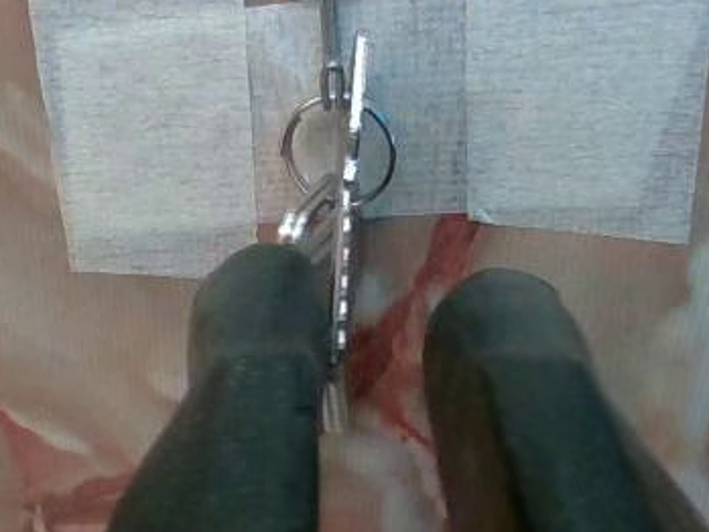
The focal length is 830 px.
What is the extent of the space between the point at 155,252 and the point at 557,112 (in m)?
0.068

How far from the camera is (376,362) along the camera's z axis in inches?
5.64

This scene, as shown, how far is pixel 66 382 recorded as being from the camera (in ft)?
0.498

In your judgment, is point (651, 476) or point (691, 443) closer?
point (651, 476)

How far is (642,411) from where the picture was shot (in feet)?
0.469

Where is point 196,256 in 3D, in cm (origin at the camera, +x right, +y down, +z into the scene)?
(-2.7, -0.1, 13.8)

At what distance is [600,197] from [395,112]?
0.034 metres

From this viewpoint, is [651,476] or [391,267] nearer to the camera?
[651,476]

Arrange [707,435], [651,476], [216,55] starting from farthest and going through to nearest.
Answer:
[707,435]
[216,55]
[651,476]

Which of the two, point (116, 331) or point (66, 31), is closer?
point (66, 31)

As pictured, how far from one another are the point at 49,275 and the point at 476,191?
7.4 centimetres

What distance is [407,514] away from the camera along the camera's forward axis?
15.8cm

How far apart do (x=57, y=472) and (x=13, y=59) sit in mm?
81

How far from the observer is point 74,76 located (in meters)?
0.126

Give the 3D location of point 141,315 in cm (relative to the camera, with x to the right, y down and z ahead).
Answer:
(-3.8, 0.9, 14.4)

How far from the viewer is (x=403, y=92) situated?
123 millimetres

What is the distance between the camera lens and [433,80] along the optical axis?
0.122m

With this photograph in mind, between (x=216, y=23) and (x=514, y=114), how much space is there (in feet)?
0.151

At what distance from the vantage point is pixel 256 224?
134 mm

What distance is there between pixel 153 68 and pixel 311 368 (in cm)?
6.3

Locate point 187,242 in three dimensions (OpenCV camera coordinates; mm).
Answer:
(-28, -4, 137)

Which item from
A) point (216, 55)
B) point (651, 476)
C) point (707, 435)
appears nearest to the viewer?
point (651, 476)

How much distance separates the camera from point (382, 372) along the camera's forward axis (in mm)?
144
